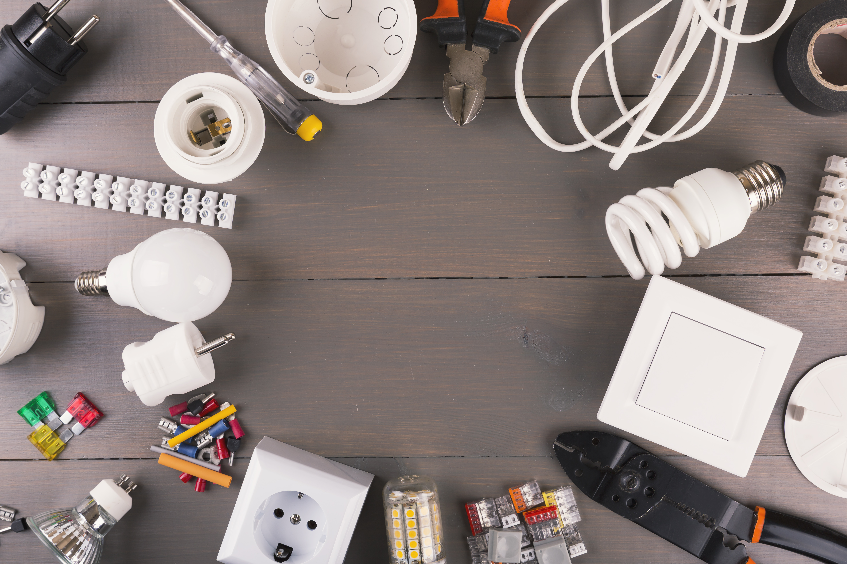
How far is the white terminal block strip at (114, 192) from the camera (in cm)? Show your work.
Opposite edges: (24, 178), (233, 212)
True size: about 12.0 cm
Apparent size = sqrt((233 - 24)^2 + (212 - 178)^2) = 212 px
Focal length: about 880 px
Distance from the camera = focal length * true size / apparent size = 880 * 12.0 / 212 = 49.8 cm
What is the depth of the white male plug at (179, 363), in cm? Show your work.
Opposite edges: (122, 381), (225, 337)
True size: about 6.1 cm
Apparent size = sqrt((225 - 122)^2 + (381 - 337)^2) = 112 px
Distance from the camera = focal length * true size / apparent size = 880 * 6.1 / 112 = 47.9 cm
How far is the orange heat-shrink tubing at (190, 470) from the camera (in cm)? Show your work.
Opposite edges: (159, 457), (230, 483)
True size: about 4.3 cm
Apparent size = sqrt((230 - 159)^2 + (483 - 457)^2) = 76 px
Distance from the camera = focal length * true size / apparent size = 880 * 4.3 / 76 = 49.8 cm
